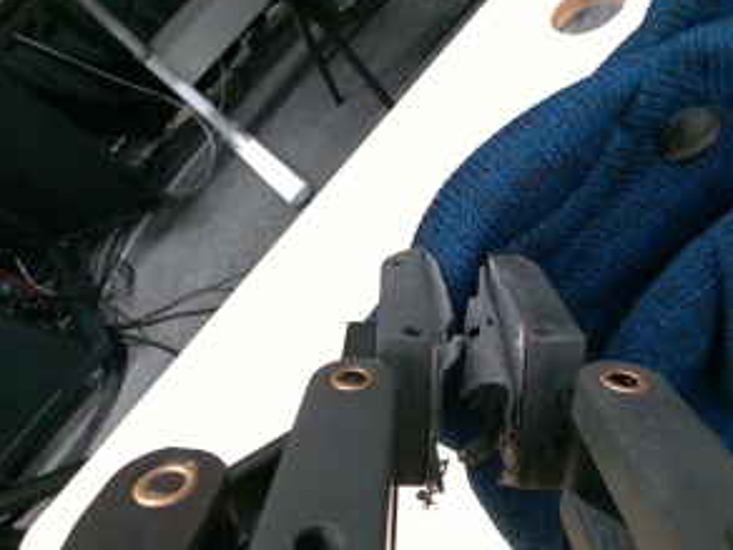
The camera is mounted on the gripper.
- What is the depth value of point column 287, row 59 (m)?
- 1.883 m
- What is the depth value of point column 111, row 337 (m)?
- 1.593 m
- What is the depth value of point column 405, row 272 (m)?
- 0.097 m
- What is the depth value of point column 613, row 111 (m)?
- 0.092 m
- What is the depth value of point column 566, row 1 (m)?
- 0.372 m
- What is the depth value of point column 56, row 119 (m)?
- 1.425 m
